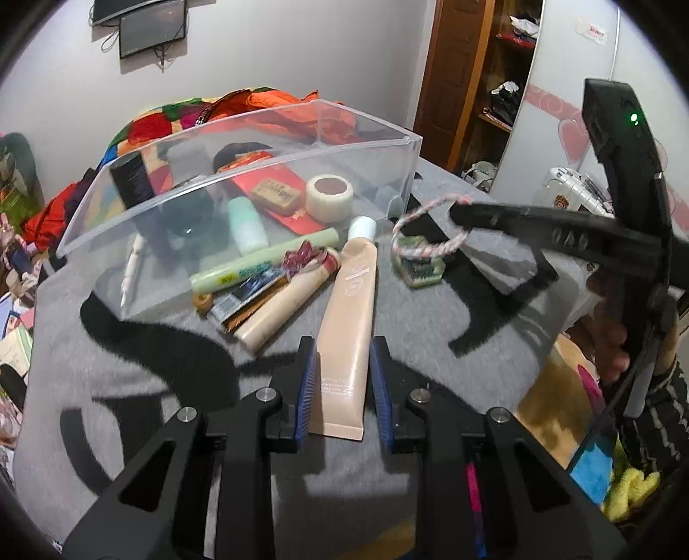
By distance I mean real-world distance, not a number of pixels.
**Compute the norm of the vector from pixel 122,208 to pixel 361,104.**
2234 mm.

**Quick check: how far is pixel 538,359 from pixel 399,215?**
166 mm.

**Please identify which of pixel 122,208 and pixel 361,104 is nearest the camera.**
Pixel 122,208.

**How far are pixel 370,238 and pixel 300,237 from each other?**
48 mm.

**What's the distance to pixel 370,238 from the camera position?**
179 mm.

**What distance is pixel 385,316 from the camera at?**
154 mm.

